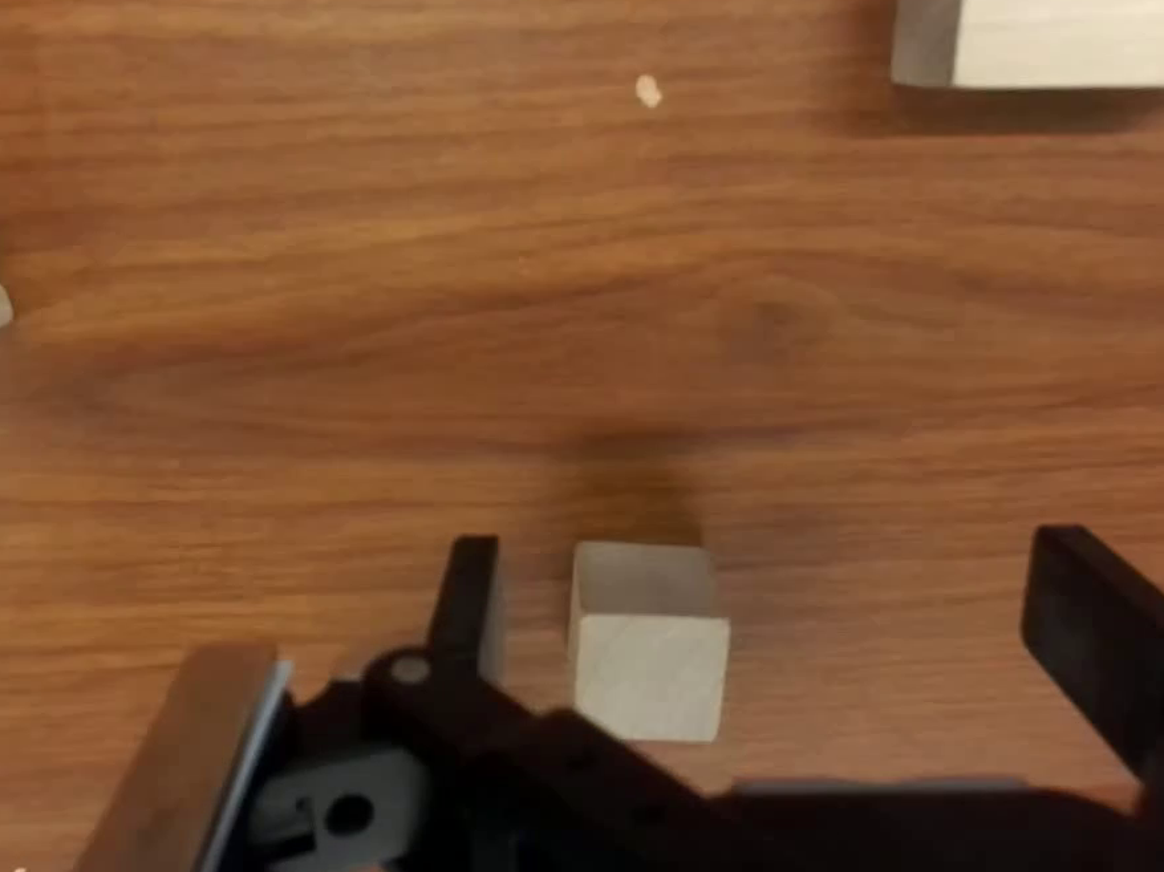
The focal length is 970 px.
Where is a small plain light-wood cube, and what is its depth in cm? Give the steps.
Location: (652, 677)
Endpoints: (568, 638), (729, 646)
Apparent size = √((729 - 568)² + (646 - 638)²) = 161 px
True size ≈ 3.0 cm
Depth = focal length × true size / apparent size = 970 × 3.0 / 161 = 18.1 cm
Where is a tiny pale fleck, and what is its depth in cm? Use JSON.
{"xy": [648, 93], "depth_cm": 17.6}
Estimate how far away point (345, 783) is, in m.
0.112
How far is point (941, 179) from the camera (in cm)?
18.4
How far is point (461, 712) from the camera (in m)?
0.103
